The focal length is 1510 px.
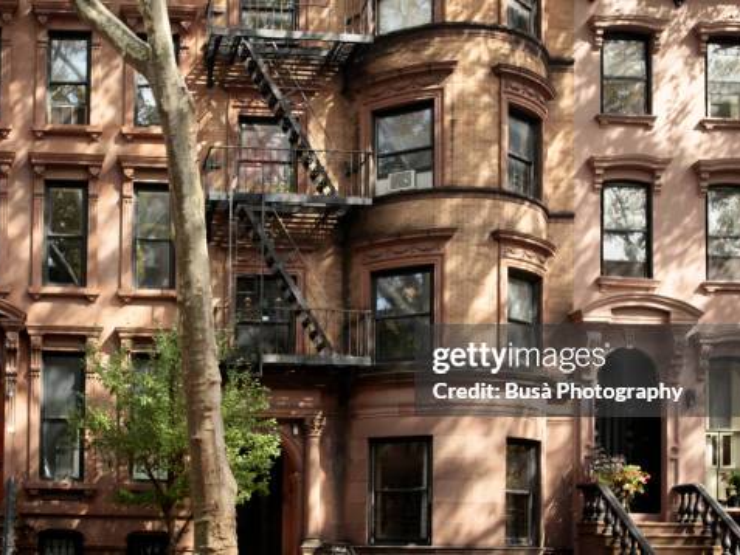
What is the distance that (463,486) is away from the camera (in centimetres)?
2488

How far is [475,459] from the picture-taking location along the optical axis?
2501 cm

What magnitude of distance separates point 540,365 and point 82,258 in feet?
27.0

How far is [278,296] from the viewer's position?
26684 mm

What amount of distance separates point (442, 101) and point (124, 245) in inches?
240

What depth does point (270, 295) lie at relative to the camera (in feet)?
87.6

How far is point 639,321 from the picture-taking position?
88.6 feet

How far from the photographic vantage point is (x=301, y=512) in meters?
26.0

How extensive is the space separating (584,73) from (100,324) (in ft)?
32.4

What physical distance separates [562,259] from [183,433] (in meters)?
8.15

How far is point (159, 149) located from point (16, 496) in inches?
256

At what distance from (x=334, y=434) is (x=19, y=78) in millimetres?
8390

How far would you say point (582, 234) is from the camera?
2735 cm

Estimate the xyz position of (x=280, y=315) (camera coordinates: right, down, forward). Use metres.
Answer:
(-1.58, 0.67, 26.47)

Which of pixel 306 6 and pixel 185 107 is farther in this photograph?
pixel 306 6

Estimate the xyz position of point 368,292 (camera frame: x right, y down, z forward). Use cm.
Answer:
(-3, 26, 2623)

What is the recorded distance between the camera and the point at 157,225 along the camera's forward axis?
87.6 feet

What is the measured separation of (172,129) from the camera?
15.5 meters

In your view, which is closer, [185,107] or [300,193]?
[185,107]

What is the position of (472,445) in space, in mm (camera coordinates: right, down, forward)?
(1698, 2793, 25056)

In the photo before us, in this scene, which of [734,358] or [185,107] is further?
[734,358]
